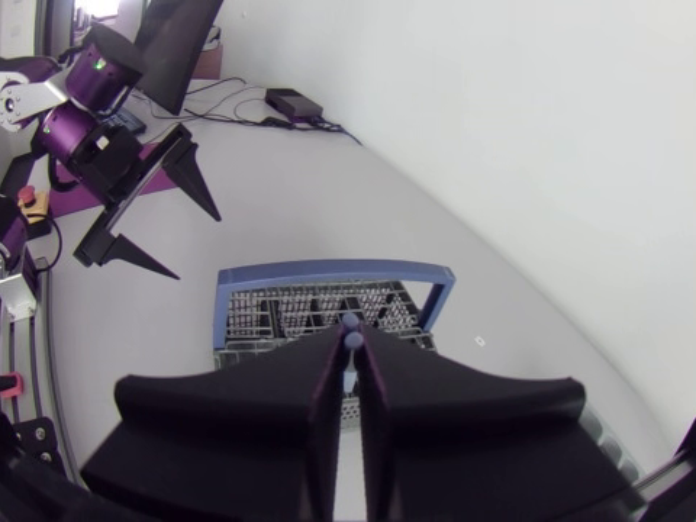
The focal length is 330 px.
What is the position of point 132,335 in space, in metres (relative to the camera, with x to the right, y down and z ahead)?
(-0.293, 0.105, 0.373)

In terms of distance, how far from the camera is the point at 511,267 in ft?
2.334

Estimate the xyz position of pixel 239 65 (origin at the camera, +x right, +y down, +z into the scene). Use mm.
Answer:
(-651, -1148, 1636)

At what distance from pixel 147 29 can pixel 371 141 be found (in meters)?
1.001

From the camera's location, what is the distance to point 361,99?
0.969m

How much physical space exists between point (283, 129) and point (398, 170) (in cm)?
38.2

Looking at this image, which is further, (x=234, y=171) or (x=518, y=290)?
(x=234, y=171)

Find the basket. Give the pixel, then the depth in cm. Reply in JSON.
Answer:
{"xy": [326, 308], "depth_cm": 34.7}

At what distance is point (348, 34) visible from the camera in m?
0.920

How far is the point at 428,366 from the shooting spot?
6.3 centimetres

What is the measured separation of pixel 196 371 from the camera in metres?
0.370

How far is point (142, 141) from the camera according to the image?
2.422 feet

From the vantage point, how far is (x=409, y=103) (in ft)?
2.736

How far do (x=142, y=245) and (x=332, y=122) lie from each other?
2.745 feet

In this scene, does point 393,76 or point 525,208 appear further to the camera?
point 393,76

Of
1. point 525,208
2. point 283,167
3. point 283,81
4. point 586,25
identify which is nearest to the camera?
point 586,25

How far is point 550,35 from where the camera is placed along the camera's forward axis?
47.2 centimetres

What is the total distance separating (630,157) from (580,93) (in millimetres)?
162
